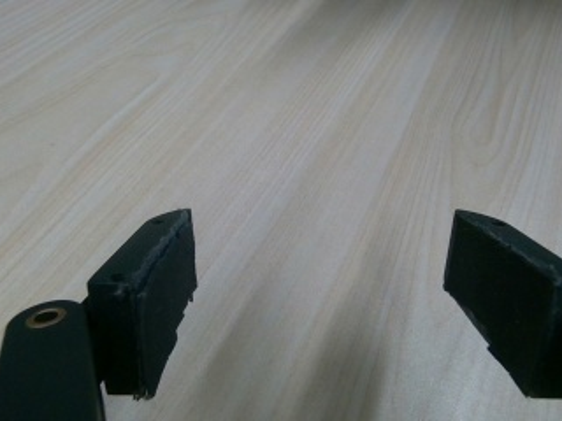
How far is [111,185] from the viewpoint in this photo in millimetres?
159

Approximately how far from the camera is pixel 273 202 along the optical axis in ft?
0.516

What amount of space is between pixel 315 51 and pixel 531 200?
0.444 feet

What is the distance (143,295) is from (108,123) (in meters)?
0.137

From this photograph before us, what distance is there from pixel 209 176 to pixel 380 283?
0.082 meters

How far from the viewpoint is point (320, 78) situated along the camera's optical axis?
0.203m

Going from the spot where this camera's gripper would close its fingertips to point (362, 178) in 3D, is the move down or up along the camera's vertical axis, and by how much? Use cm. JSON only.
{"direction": "up", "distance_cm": 2.2}

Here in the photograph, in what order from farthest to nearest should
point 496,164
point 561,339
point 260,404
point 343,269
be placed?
point 496,164, point 343,269, point 260,404, point 561,339

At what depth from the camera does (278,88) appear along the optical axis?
19.7 centimetres

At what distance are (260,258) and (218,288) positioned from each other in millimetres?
19

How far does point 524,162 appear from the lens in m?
0.175

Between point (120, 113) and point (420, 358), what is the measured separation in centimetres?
16.6

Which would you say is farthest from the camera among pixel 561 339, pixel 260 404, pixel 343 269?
pixel 343 269

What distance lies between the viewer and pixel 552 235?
0.503ft

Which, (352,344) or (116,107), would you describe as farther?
(116,107)

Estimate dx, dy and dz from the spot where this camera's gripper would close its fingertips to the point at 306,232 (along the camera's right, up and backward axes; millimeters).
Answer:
(-2, -1, -36)

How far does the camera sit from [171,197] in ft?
0.514

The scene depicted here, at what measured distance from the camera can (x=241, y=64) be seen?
207 millimetres

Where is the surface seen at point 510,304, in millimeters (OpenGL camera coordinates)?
(45, -19, -74)

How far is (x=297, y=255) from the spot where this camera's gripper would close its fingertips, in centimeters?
3.3

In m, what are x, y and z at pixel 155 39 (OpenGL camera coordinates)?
(-0.071, 0.097, -0.217)

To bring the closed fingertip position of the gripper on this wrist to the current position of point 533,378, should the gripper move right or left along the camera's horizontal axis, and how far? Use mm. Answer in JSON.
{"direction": "right", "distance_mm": 34}

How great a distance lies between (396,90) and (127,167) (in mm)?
139

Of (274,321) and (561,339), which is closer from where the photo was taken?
(561,339)

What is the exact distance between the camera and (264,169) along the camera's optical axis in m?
0.167

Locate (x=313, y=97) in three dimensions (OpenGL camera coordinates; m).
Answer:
(0.017, 0.058, -0.195)
